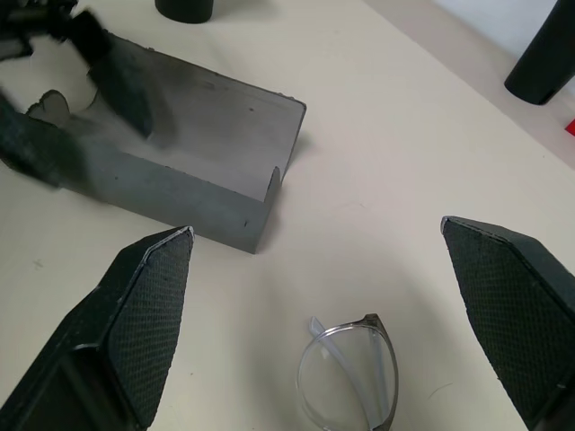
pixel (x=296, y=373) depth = 16.8 cm
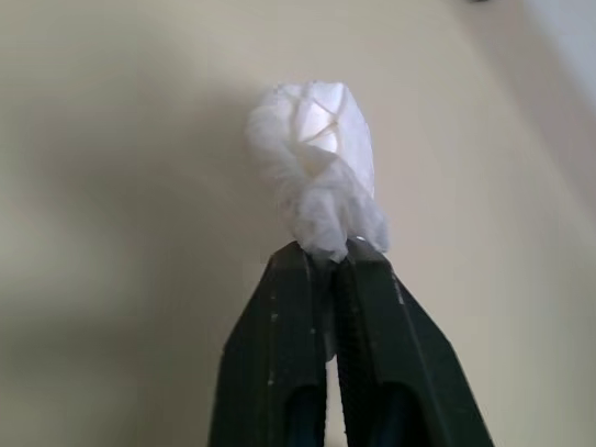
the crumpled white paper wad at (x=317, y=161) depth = 9.7 cm
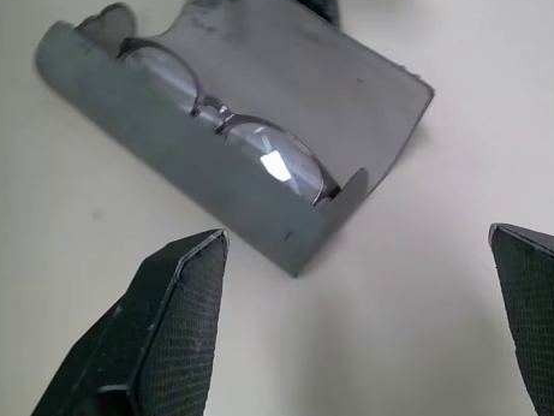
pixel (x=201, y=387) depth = 8.3 cm
